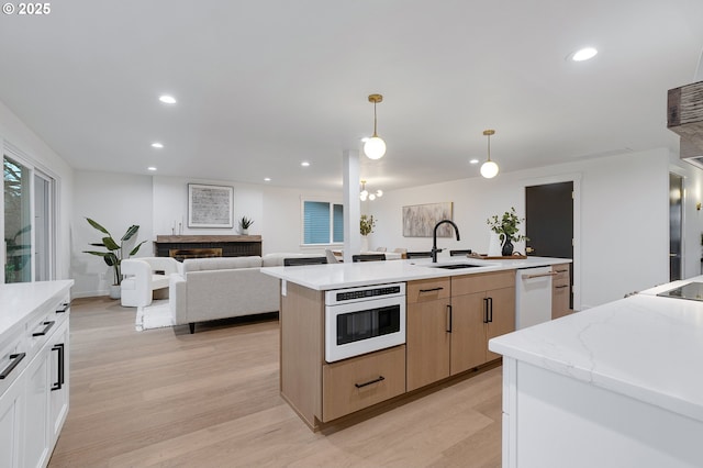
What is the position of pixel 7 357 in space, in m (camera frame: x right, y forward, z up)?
(-1.17, 1.12, -0.42)

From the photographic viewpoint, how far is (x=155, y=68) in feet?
7.69

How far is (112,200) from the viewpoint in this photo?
6.43m

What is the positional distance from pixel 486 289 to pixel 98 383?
126 inches

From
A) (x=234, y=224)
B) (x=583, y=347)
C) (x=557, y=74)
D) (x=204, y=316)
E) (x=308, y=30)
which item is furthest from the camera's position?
(x=234, y=224)

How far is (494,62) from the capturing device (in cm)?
226

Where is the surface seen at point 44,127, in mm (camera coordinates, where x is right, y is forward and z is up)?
(-3415, 3658, 1179)

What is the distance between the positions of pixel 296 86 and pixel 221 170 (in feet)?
13.5

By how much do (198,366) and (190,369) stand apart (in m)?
0.08

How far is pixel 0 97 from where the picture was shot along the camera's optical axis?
2832 mm

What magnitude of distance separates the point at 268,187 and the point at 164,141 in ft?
12.7

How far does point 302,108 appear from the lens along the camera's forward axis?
3.10 m

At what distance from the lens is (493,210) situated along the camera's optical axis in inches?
254

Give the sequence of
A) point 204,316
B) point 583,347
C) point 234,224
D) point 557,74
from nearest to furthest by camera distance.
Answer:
point 583,347 → point 557,74 → point 204,316 → point 234,224

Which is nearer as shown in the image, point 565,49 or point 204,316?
point 565,49

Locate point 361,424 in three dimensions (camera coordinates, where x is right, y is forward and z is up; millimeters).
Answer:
(65, 2059, -1193)

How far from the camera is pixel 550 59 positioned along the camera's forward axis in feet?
7.25

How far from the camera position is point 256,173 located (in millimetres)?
6430

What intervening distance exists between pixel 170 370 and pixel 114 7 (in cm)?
266

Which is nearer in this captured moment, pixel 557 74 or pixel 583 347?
pixel 583 347

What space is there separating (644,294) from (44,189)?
6.78m

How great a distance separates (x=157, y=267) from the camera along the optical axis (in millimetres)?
6152

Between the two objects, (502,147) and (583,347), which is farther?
(502,147)
